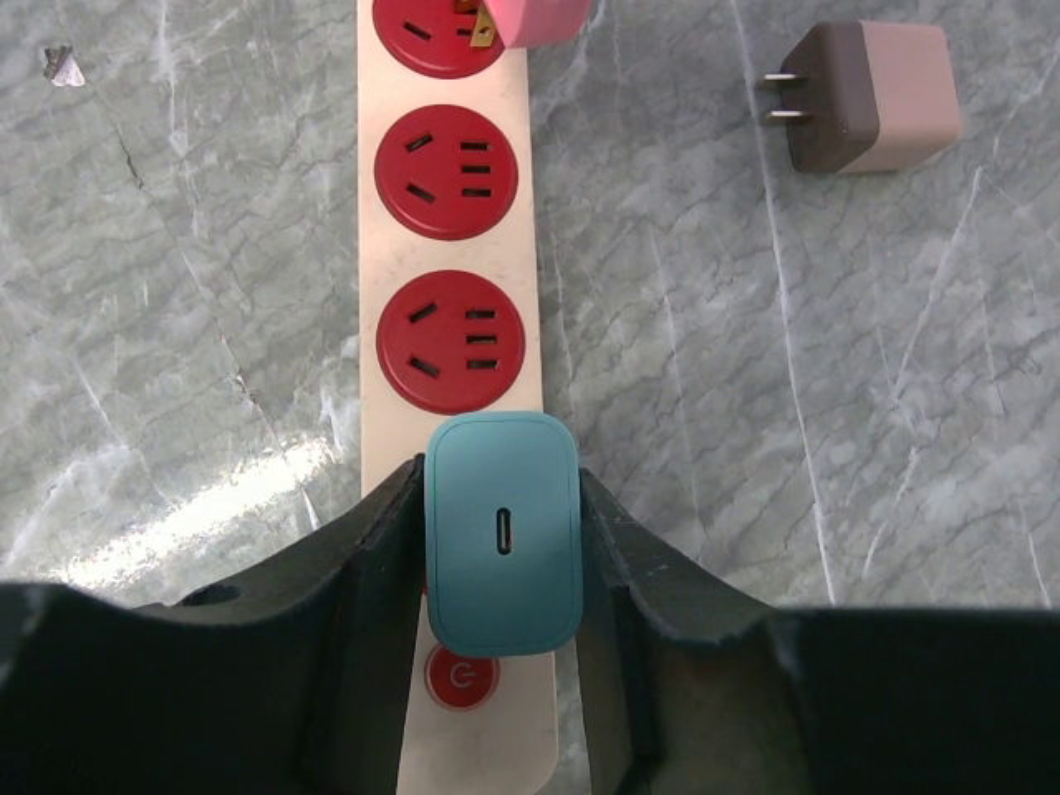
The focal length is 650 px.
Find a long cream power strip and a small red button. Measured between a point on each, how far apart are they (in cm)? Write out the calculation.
Long cream power strip: pixel (451, 255), depth ≈ 16.5 cm
Small red button: pixel (461, 673), depth ≈ 15.2 cm
Gap in the image plane ≈ 10.1 cm
Depth gap = 16.5 - 15.2 = 1.3 cm
Distance = sqrt(gap in the image plane^2 + depth gap^2) = sqrt(10.1^2 + 1.3^2) = 10.2 cm
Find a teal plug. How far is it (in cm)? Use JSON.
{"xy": [505, 530], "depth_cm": 12.6}
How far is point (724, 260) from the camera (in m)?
0.209
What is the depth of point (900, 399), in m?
0.213
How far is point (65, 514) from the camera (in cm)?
17.0
